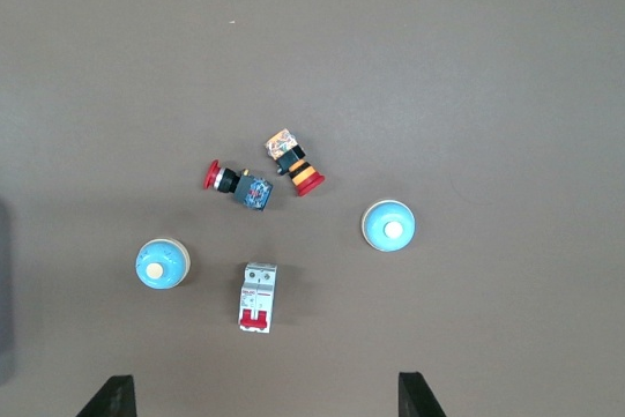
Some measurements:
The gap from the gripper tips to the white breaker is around 13.7 in.
